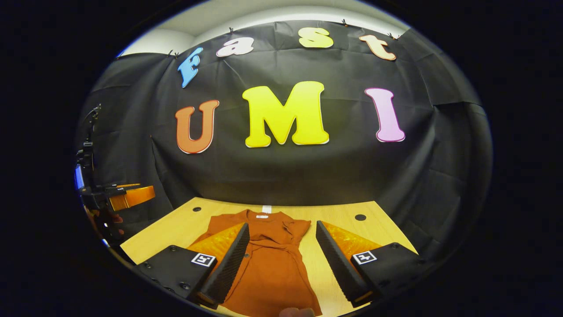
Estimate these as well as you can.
Q1. From this vantage point, how far off is pixel column 359, row 183?
1) 58.0 cm
2) 230.5 cm
3) 115.6 cm
A1. 1)

Q2. Estimate depth: pixel column 308, row 262.
1) 54.2 cm
2) 30.8 cm
A2. 2)

Q3. Which is farther out, pixel column 224, row 80 or pixel column 276, row 268?
1) pixel column 224, row 80
2) pixel column 276, row 268
A3. 1)

Q4. how far away is pixel column 212, row 115 from the camera in this shot
1) 57.9 cm
2) 121.8 cm
A4. 1)

Q5. Is pixel column 301, row 87 set back farther from the camera than pixel column 169, row 177?
1) No
2) Yes
A5. 1)

